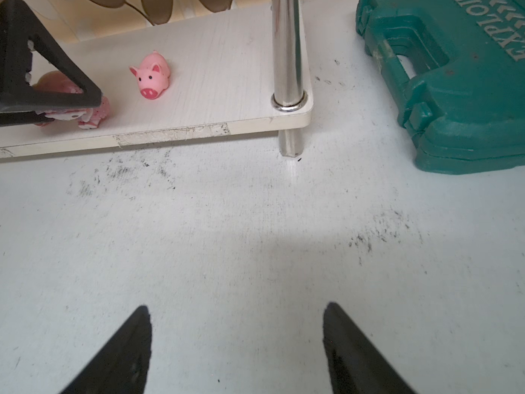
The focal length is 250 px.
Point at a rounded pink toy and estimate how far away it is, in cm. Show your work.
Location: (151, 74)
Opposite edges: (138, 85), (168, 65)
Size in the image = sqrt((168 - 138)^2 + (85 - 65)^2) = 36 px
Real size: about 3.7 cm
Depth = focal length * real size / size in the image = 250 * 3.7 / 36 = 25.7 cm
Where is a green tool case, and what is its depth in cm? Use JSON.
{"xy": [485, 22], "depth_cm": 22.8}
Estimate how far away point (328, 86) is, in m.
0.322
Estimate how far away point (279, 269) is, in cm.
21.6
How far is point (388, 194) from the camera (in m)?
0.229
